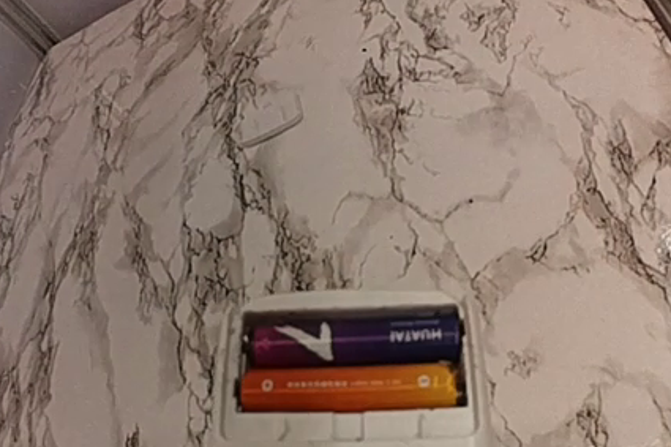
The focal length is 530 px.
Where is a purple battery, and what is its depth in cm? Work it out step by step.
Location: (398, 340)
Opposite edges: (250, 345), (459, 339)
Size in the image = sqrt((459 - 250)^2 + (345 - 339)^2) = 209 px
Actual size ≈ 4.3 cm
Distance = focal length * actual size / size in the image = 530 * 4.3 / 209 = 10.9 cm
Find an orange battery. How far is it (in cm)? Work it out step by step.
Location: (387, 387)
Opposite edges: (240, 393), (456, 385)
Size in the image = sqrt((456 - 240)^2 + (393 - 385)^2) = 216 px
Actual size ≈ 4.2 cm
Distance = focal length * actual size / size in the image = 530 * 4.2 / 216 = 10.3 cm
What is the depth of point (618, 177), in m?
0.264
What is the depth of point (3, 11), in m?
0.602
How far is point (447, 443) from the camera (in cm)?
9.2
